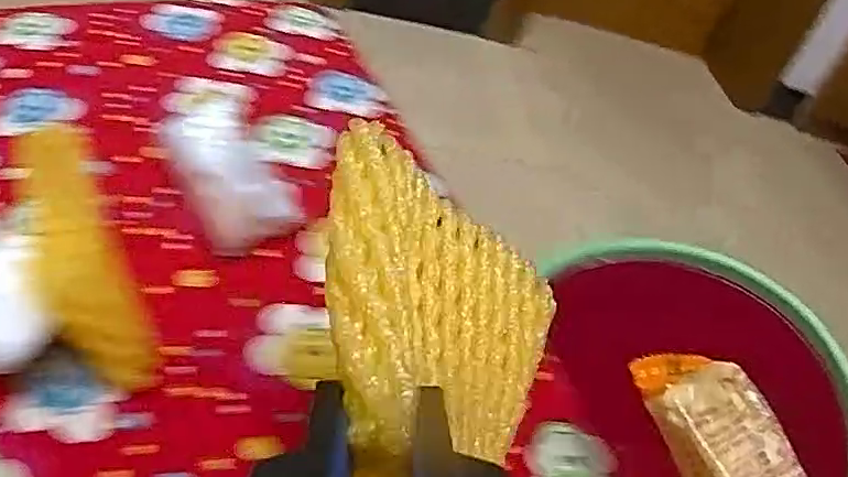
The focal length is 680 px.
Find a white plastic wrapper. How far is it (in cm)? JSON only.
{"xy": [227, 180], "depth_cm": 25.2}
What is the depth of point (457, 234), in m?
0.127
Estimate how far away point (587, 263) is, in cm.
38.8
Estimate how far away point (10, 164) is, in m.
0.259
